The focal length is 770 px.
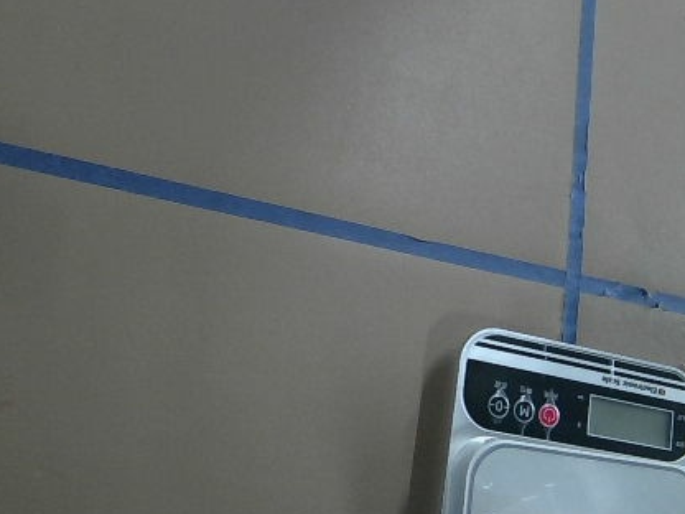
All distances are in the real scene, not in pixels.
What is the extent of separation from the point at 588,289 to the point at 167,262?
0.767 ft

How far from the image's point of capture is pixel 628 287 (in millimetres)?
442

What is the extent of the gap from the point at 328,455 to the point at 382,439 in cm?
2.9

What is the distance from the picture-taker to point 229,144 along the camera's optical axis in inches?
14.79

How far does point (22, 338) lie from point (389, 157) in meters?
0.200

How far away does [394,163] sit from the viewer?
15.93 inches

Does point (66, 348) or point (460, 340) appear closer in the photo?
point (66, 348)

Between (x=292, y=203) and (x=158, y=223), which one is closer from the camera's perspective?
(x=158, y=223)

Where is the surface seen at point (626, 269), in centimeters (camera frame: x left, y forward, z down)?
(-16.4, 44.4, 0.7)

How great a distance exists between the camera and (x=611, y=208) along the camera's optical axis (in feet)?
1.471

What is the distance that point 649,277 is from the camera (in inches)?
17.67

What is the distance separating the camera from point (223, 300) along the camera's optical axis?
36.0 cm

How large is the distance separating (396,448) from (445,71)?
0.205 m

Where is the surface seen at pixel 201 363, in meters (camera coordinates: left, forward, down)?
(0.065, 0.350, 0.049)

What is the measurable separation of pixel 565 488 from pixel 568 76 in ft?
0.772

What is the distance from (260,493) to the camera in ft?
1.142

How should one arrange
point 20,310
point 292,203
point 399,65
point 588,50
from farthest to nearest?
1. point 588,50
2. point 399,65
3. point 292,203
4. point 20,310

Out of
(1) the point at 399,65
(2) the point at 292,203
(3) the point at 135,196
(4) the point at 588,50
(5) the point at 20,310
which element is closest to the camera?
(5) the point at 20,310

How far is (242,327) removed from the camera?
36.1 cm

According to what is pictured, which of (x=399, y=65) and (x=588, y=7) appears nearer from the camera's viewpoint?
(x=399, y=65)

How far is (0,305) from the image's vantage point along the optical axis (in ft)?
1.070

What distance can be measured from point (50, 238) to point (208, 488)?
132 millimetres

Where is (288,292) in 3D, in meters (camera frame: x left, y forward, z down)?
(0.026, 0.371, 0.017)
